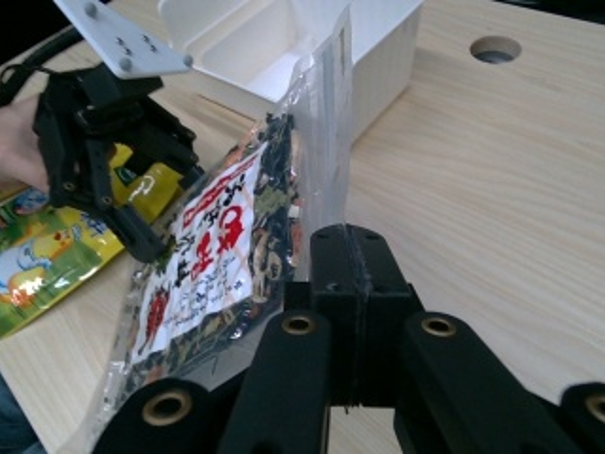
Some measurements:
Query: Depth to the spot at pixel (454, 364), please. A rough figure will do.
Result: 62 millimetres
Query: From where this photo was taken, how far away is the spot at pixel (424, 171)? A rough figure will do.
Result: 342 millimetres
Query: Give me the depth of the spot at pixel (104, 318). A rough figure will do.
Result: 312 millimetres
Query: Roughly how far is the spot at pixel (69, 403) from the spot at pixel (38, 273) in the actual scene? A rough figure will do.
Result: 106 millimetres
